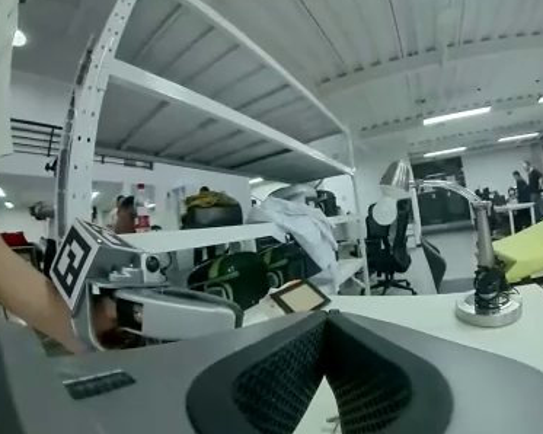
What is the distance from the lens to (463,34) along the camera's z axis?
134.3 cm

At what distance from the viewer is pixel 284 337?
0.09m

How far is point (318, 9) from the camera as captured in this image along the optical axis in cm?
149.6

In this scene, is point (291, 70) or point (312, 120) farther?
point (291, 70)

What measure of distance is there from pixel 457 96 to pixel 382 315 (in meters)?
4.20

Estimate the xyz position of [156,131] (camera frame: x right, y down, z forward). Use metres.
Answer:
(-0.490, -0.339, 0.871)

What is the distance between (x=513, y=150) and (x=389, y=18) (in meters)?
4.31

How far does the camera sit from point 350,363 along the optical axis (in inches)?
3.23

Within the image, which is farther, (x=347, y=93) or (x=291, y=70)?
(x=347, y=93)

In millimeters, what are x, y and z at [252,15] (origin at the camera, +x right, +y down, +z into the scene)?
(-286, -1821, 1605)

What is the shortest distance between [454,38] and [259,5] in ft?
7.18

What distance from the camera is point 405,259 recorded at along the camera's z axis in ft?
6.86

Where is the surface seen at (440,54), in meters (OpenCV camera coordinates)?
(1.869, -1.936, 1.668)

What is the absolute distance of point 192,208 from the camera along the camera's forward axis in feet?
3.49

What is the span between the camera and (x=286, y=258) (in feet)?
4.02

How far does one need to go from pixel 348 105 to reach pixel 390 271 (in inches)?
106.33

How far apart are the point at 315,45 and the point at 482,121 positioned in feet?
13.15

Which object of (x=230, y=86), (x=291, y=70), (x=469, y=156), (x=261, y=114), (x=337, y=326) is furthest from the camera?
(x=469, y=156)

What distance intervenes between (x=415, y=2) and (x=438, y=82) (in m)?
1.63

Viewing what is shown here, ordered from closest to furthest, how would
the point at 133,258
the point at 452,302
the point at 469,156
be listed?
the point at 133,258 < the point at 452,302 < the point at 469,156

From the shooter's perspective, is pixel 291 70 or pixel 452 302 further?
pixel 291 70

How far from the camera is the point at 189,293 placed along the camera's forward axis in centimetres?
23.1

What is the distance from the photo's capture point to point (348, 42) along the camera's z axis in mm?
1882
